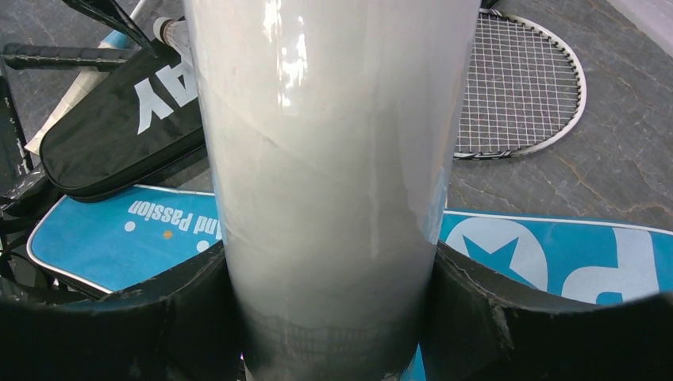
<question>Tell me how much more distant pixel (427, 288) is than pixel (350, 244).
A) 4.7 cm B) 2.5 cm</question>
<answer>B)</answer>
<question>I want to know how far pixel (55, 201) is from the camera.
A) 37.7 cm B) 79.2 cm</question>
<answer>A)</answer>
<question>Would pixel (557, 275) be farther from the viewpoint than pixel (331, 154)?
A) Yes B) No</question>
<answer>A)</answer>
<question>Determine whether pixel (388, 337) is positioned farther from the camera than pixel (617, 73).
A) Yes B) No</question>
<answer>B)</answer>
<question>If I drew a straight line from pixel (388, 337) to pixel (331, 154), how long would it be?
A) 23.2 cm B) 5.5 cm C) 11.3 cm</question>
<answer>B)</answer>
